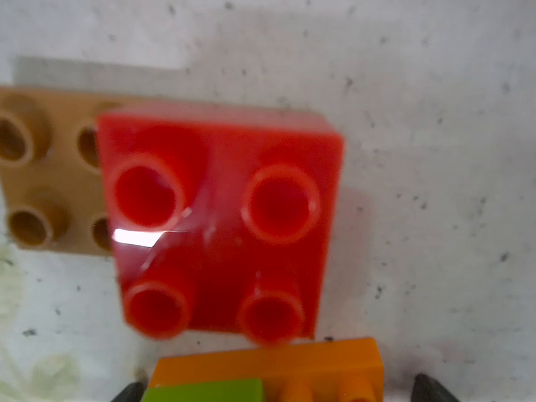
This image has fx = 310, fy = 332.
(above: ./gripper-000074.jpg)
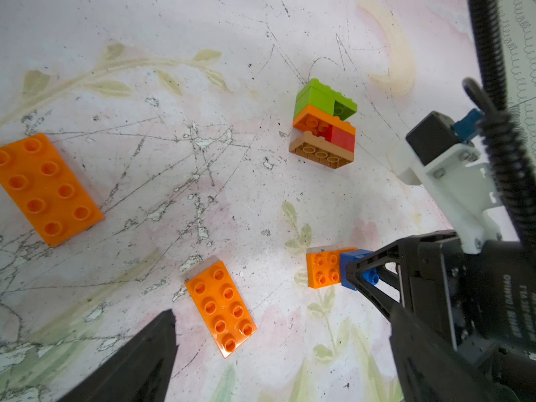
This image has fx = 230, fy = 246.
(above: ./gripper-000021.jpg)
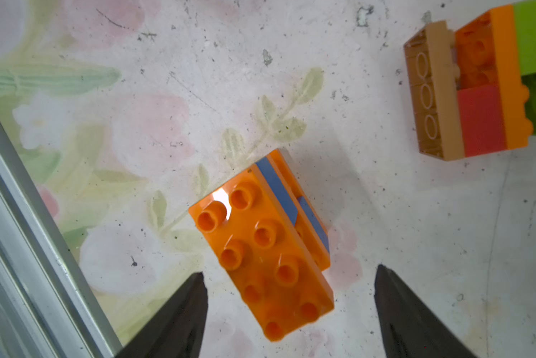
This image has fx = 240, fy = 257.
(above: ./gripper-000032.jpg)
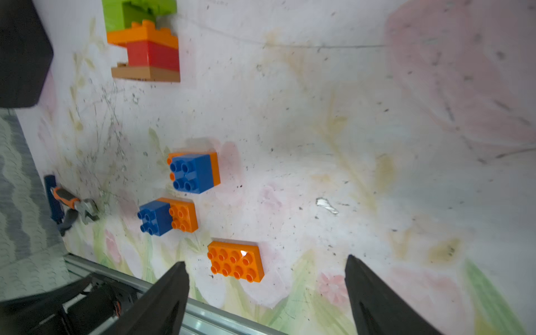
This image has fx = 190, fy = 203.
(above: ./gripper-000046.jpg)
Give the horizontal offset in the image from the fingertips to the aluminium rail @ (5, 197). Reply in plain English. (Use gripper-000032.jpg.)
The TCP must translate sideways to align with the aluminium rail @ (5, 197), by 22.5 centimetres left.
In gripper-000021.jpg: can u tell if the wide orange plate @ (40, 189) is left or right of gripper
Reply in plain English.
For alignment with the wide orange plate @ (40, 189), the direction of travel is left.
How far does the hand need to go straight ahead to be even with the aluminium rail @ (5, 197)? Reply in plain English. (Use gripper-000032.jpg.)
Looking down the gripper's axis, the fingertips are behind the aluminium rail @ (5, 197) by 8.8 centimetres.
